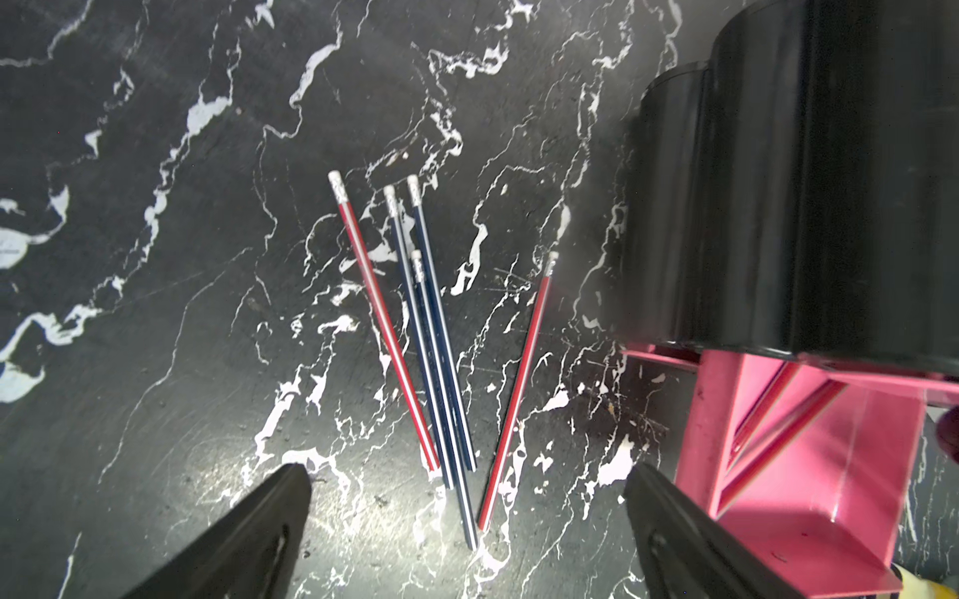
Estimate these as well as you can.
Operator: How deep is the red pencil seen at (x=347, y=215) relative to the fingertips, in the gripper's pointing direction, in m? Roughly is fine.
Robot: 0.14
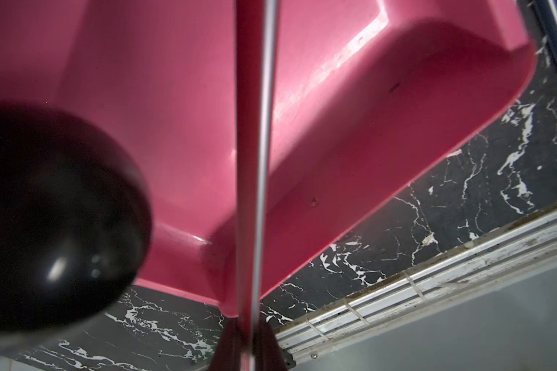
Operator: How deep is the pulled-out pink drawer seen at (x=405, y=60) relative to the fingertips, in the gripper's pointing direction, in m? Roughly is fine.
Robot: 0.09
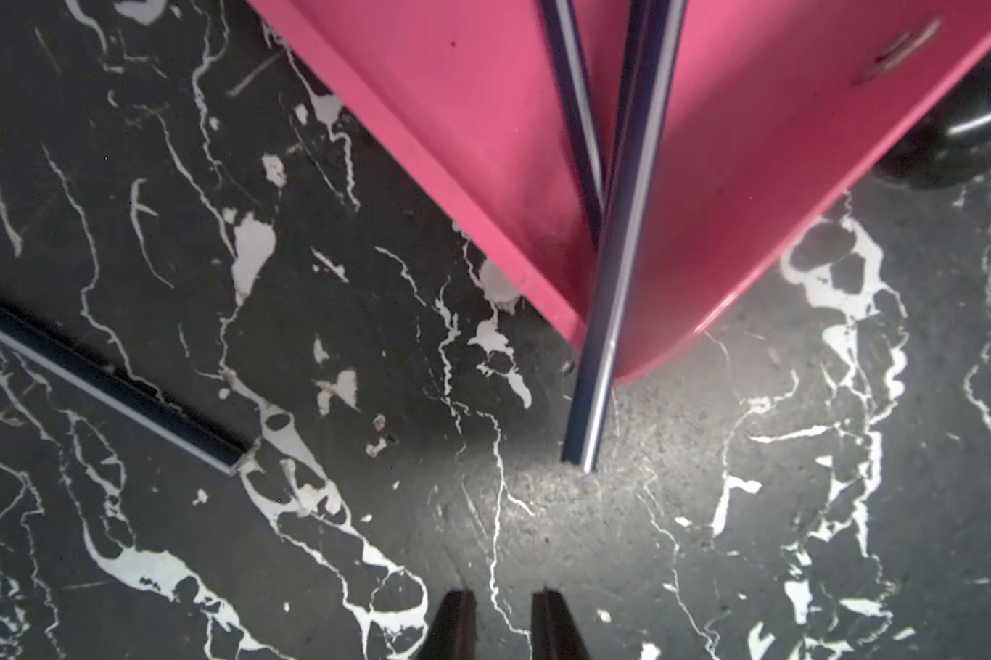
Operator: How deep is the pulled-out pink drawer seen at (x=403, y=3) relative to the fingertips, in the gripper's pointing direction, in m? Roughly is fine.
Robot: 0.06
